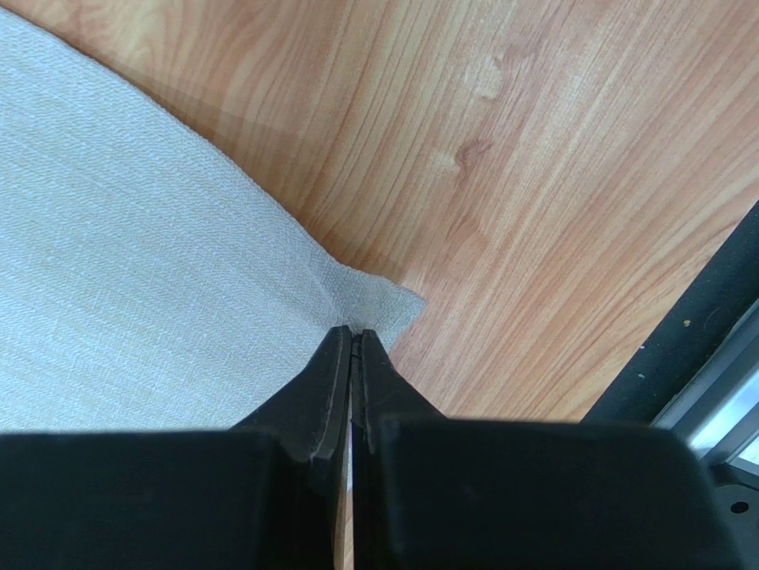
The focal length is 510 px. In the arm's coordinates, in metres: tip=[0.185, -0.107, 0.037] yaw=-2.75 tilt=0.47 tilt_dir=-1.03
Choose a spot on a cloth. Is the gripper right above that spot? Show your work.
Cloth: at (94, 290)
Spot straight below the gripper: (354, 302)
Gap right in the picture ≈ -0.093 m
Gap up in the picture ≈ 0.002 m
Picture right, in the arm's axes = (cos(yaw), sin(yaw)) = (cos(-2.75), sin(-2.75)) = (-0.924, -0.382)
Picture up, in the arm's axes = (-sin(yaw), cos(yaw)) = (0.382, -0.924)
Move = gap right · picture right + gap up · picture up = -0.093 · (-0.924, -0.382) + 0.002 · (0.382, -0.924) = (0.087, 0.034) m
New position = tip + move = (0.185, -0.107) + (0.087, 0.034) = (0.272, -0.073) m
Length of the move = √(0.087² + 0.034²) = 0.093 m
Lined up (within 0.02 m)? 0.093 ≥ 0.02, so no
